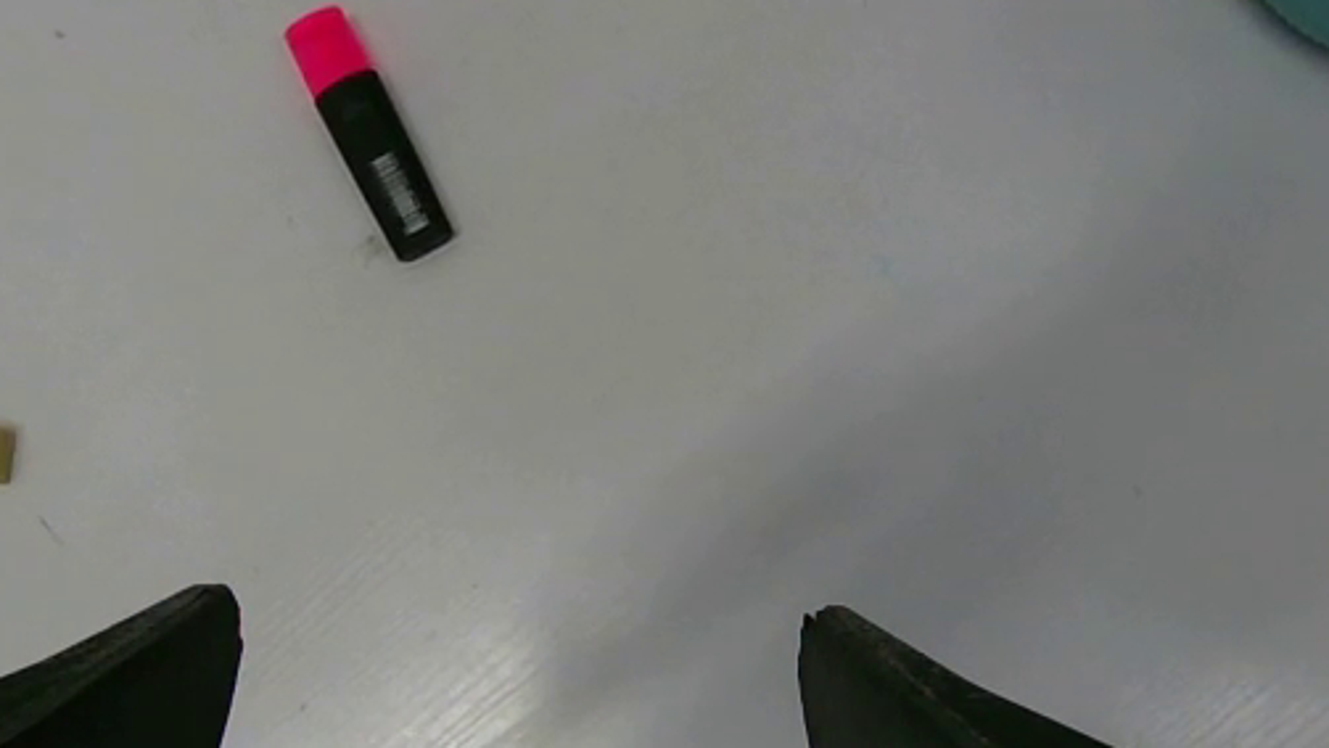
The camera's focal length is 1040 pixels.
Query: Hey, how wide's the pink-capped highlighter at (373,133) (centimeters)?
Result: about 2.6 cm
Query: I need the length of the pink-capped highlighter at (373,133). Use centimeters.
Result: about 10.9 cm
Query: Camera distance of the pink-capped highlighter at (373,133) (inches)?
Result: about 15.5 in
